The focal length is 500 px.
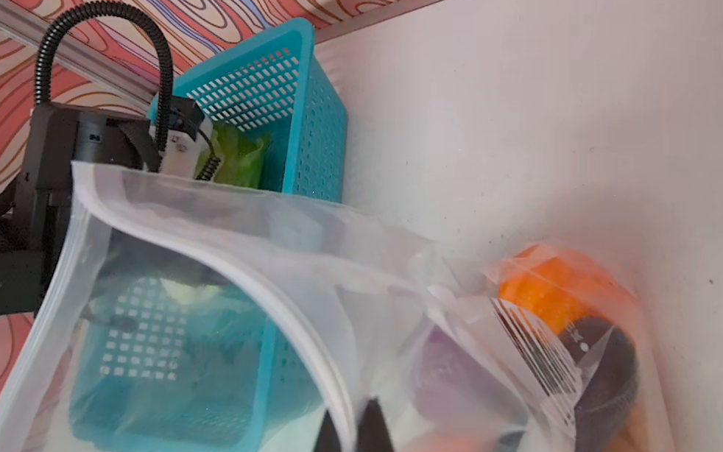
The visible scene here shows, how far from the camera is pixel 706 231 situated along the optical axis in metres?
0.312

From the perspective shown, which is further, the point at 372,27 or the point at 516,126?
the point at 372,27

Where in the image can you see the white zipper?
[258, 288]

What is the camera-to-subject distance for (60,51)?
29.24 inches

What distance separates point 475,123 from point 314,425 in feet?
0.910

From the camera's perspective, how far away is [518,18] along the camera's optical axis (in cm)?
43.3

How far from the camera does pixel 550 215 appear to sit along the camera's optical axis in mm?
371

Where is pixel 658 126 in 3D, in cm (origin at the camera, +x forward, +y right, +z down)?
(34.1, 20.6, -6.7)

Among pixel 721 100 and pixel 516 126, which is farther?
pixel 516 126

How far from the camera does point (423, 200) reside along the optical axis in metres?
0.441

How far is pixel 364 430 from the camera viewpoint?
8.8cm

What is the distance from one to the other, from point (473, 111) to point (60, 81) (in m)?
0.677

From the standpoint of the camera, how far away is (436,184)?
43.8cm

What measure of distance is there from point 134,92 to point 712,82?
2.706 ft

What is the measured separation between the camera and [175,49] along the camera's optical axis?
0.742 metres

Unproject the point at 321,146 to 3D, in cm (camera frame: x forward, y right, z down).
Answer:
(45.4, -3.9, -7.1)

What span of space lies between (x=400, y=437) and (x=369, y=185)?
1.154 ft

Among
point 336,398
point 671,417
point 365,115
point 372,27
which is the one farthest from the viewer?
point 372,27
